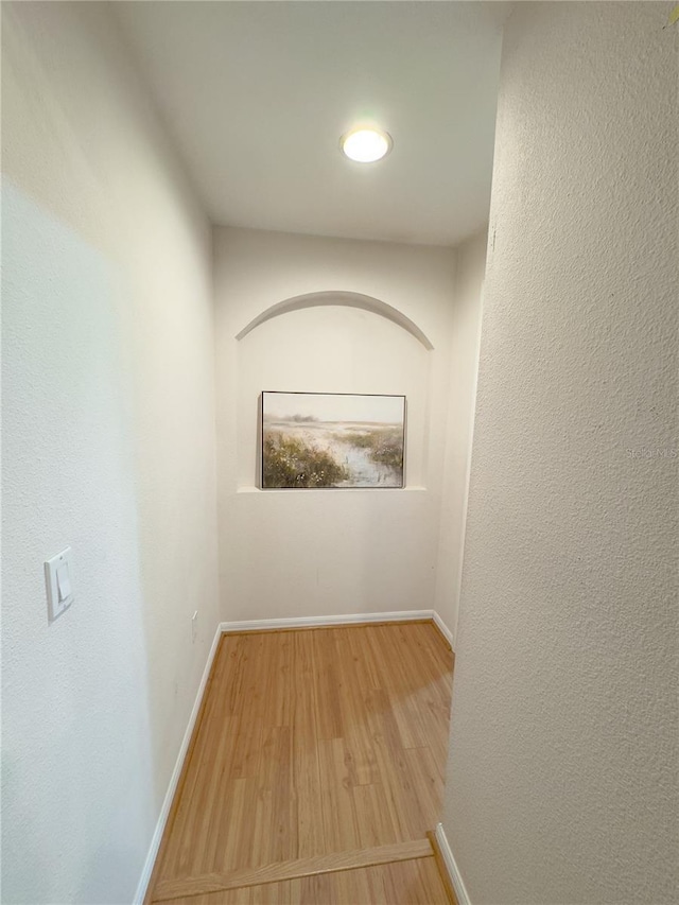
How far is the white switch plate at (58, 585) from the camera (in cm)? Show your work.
Edges: (68, 548), (51, 622)
Actual span ≈ 15.1 cm
Span in the image = √((68 − 51)² + (622 − 548)²) = 76 px
Focal length ≈ 330 px
Depth = focal length × actual span ÷ span in the image = 330 × 15.1 ÷ 76 = 65.6 cm
